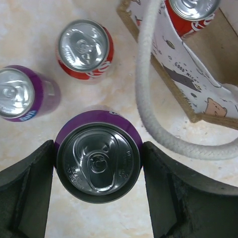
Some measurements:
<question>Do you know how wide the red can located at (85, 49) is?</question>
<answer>2.3 inches.</answer>
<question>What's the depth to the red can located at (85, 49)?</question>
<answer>8.0 inches.</answer>
